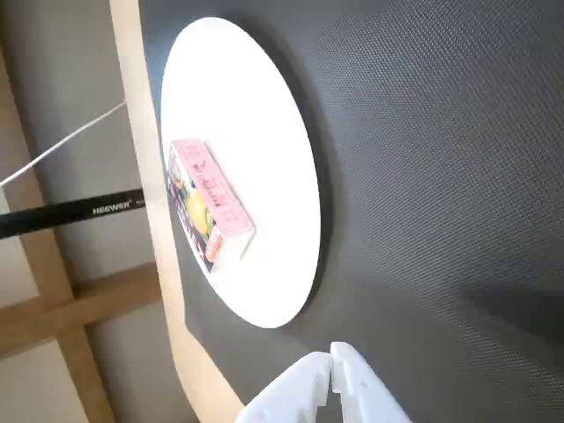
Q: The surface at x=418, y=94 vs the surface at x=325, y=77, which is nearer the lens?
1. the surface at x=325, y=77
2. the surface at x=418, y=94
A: 2
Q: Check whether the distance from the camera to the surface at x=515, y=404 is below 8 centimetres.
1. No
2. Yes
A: 1
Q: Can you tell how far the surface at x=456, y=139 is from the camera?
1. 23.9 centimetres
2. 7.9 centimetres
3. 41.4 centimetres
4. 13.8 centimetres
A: 4
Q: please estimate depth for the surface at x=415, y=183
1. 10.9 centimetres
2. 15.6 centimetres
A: 2
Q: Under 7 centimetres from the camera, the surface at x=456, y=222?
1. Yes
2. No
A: 2
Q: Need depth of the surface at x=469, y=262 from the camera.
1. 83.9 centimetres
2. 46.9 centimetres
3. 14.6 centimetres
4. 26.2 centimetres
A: 3
